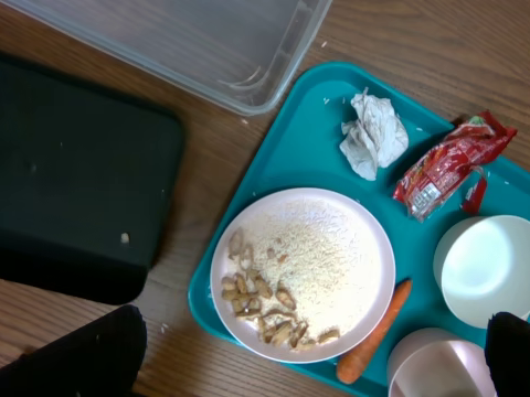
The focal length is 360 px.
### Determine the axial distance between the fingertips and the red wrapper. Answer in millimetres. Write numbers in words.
Two hundred sixty-nine millimetres

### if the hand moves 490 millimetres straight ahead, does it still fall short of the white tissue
No

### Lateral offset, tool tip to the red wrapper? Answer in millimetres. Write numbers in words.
One hundred fifty-three millimetres to the right

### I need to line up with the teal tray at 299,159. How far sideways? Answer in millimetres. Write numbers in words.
Seventeen millimetres to the left

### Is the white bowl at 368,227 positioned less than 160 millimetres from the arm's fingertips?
No

